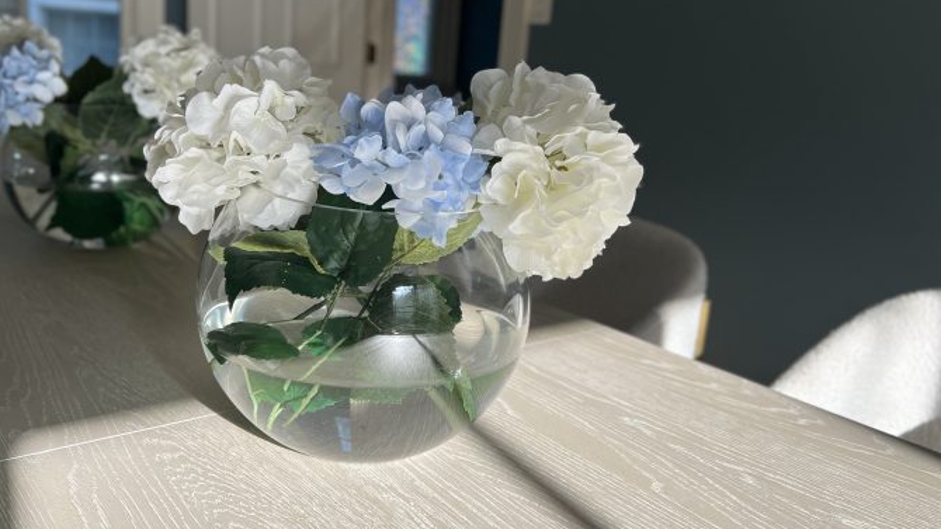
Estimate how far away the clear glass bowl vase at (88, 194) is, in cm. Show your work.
Edge pixels: (0, 172), (168, 215)
Actual size ≈ 21.6 cm
Size in the image = √((168 - 0)² + (215 - 172)²) = 173 px
Focal length ≈ 850 px
Depth = focal length × actual size / size in the image = 850 × 21.6 / 173 = 106.1 cm
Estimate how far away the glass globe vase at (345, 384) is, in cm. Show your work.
Edge pixels: (203, 349), (529, 331)
Actual size ≈ 20.9 cm
Size in the image = √((529 - 203)² + (349 - 331)²) = 326 px
Depth = focal length × actual size / size in the image = 850 × 20.9 / 326 = 54.5 cm
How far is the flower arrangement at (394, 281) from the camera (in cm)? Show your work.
Edge pixels: (147, 172), (644, 172)
Actual size ≈ 30.3 cm
Size in the image = 644 - 147 = 497 px
Depth = focal length × actual size / size in the image = 850 × 30.3 / 497 = 51.8 cm
